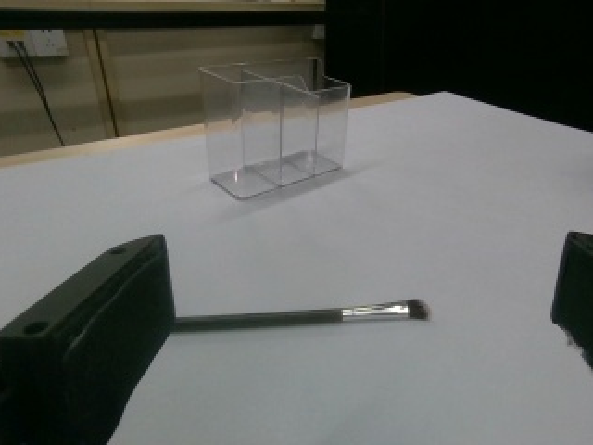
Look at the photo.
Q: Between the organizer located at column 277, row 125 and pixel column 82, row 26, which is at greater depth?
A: pixel column 82, row 26
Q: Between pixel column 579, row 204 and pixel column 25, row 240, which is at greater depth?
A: pixel column 579, row 204
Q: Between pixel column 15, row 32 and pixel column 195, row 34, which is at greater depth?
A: pixel column 195, row 34
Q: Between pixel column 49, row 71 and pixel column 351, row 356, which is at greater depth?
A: pixel column 49, row 71
